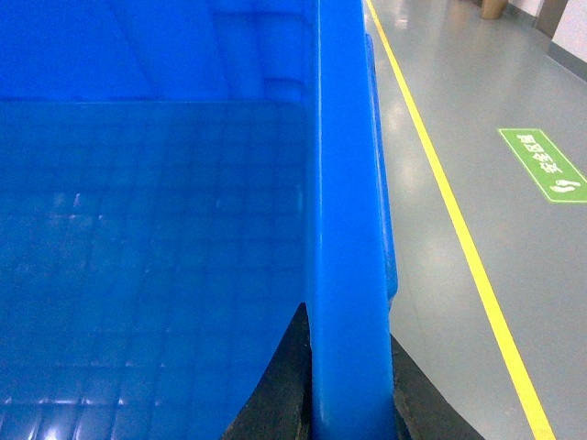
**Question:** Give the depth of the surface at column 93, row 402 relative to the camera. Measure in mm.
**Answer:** 214 mm

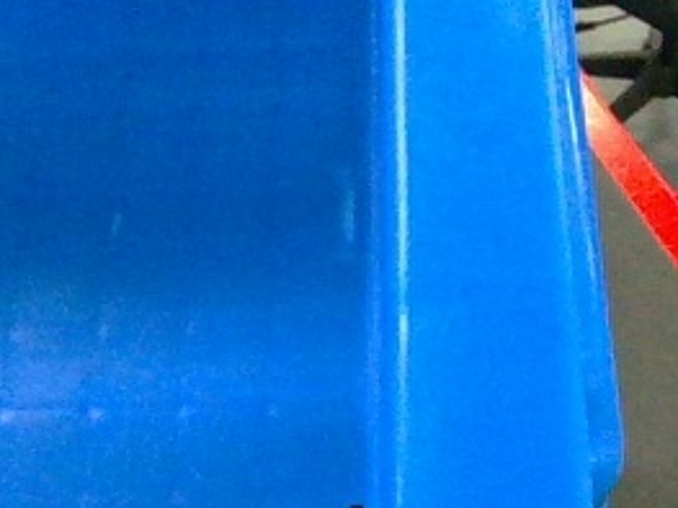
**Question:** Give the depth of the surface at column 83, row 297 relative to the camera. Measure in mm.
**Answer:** 265 mm

